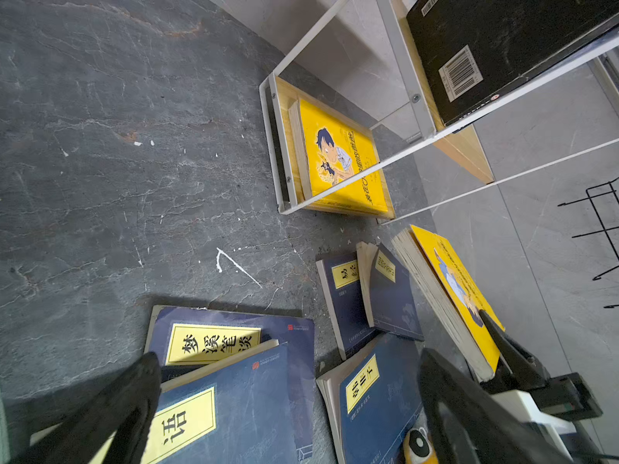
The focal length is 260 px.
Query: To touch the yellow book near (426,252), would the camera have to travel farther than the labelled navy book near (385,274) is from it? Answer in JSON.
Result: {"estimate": "no"}
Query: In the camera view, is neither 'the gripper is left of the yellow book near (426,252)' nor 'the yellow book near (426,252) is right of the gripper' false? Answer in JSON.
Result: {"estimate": "yes"}
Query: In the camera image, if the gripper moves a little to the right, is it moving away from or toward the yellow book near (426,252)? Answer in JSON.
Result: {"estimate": "toward"}
